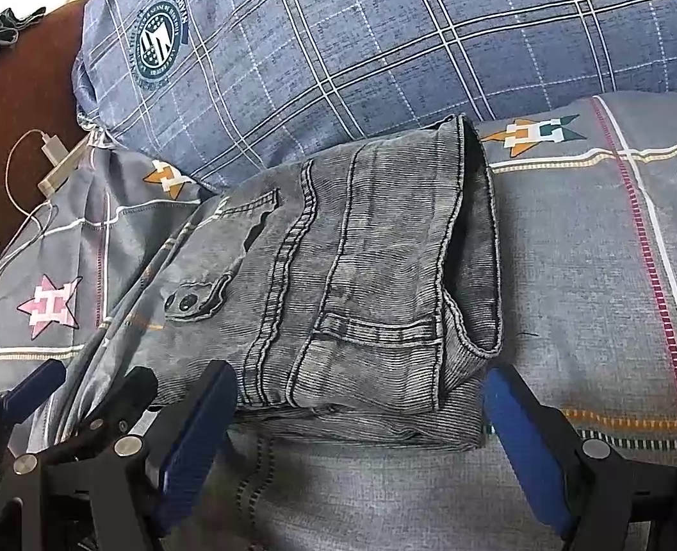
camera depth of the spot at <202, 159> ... 568 mm
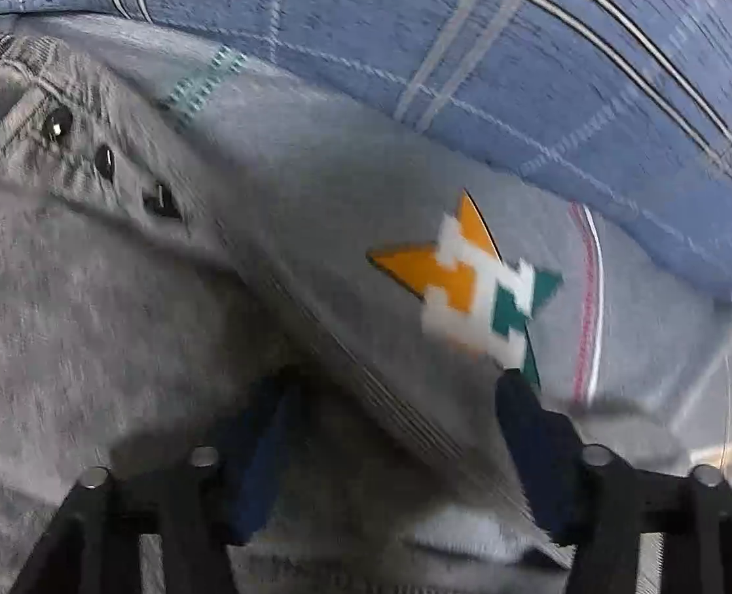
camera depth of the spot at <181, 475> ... 69 mm
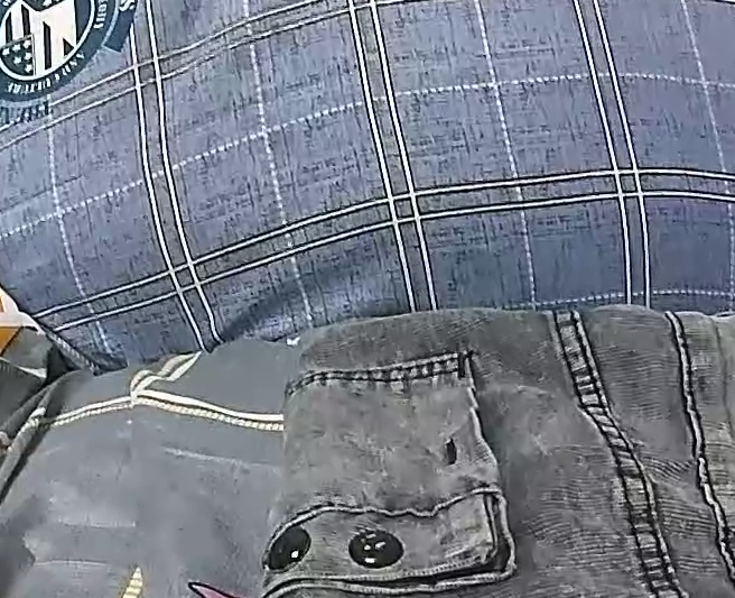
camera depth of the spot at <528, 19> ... 456 mm
